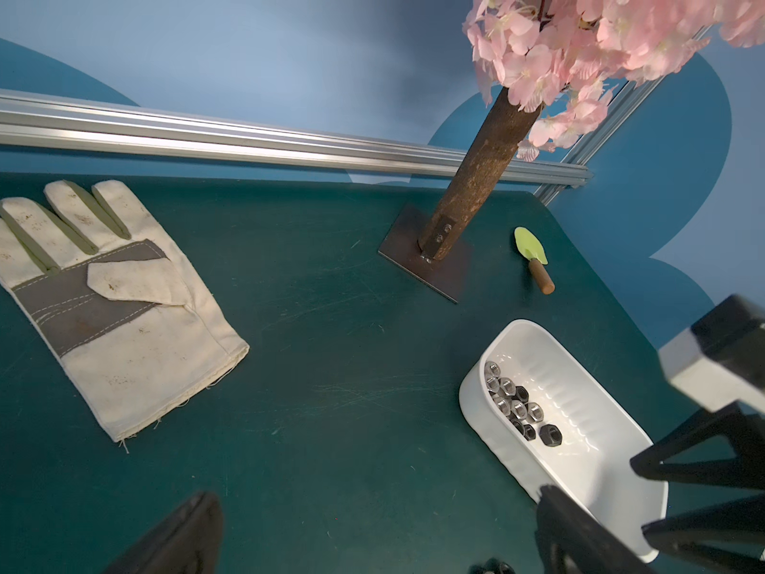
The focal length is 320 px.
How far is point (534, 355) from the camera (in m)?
0.436
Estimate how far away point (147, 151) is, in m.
0.328
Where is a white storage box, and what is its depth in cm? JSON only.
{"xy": [584, 397], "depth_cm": 42.4}
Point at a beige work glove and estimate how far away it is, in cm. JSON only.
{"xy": [107, 298], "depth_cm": 29.3}
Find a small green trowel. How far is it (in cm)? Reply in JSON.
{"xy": [533, 254], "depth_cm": 59.5}
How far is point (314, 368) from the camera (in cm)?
33.8
